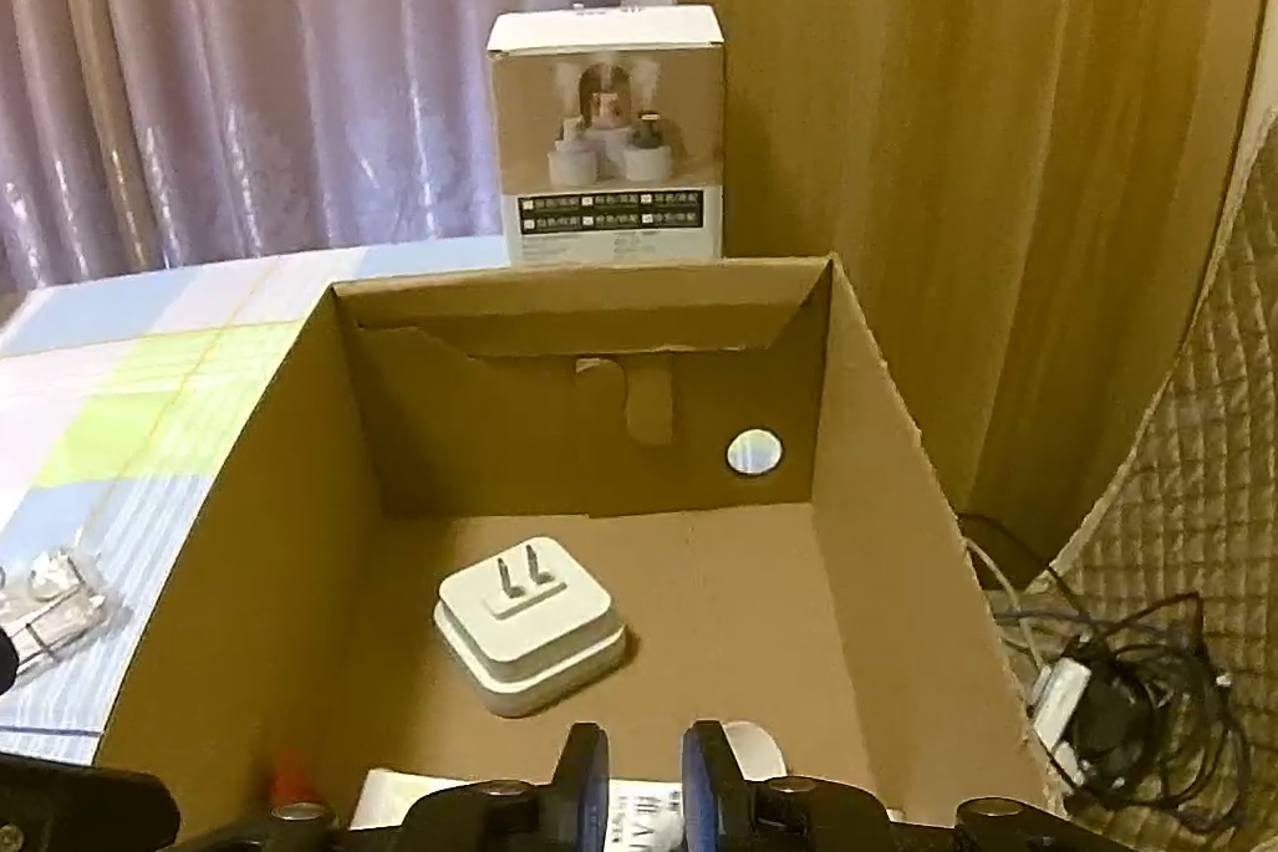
The white plug adapter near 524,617 remains still. In the picture, must the cardboard box near 586,83 travel down or up to get to it? Format: JSON

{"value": "down"}

Would a finger opening of 3 cm be too small for the white plug adapter? Format: JSON

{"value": true}

